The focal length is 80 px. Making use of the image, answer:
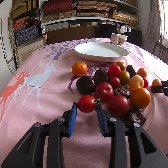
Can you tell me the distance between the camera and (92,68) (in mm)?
261

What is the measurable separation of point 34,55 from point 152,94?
638 mm

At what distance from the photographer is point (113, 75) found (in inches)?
7.23

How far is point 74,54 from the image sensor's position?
1.196ft

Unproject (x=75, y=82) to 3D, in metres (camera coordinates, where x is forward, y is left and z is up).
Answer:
(0.213, 0.022, 0.004)

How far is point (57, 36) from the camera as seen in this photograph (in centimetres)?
106.7

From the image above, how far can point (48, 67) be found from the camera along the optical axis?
0.950ft

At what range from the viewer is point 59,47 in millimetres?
515

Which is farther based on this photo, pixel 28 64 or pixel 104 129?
pixel 28 64

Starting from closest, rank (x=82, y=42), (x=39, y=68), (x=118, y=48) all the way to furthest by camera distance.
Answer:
(x=39, y=68), (x=118, y=48), (x=82, y=42)

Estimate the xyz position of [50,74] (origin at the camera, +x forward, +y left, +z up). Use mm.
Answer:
(250, 114, 33)

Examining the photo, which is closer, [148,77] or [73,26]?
[148,77]

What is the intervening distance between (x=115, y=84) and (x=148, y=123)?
0.117 meters

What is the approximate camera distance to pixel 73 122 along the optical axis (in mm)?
84

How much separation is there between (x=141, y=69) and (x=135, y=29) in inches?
60.83

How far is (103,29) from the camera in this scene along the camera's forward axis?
103.7 cm

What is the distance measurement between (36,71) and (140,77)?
345mm
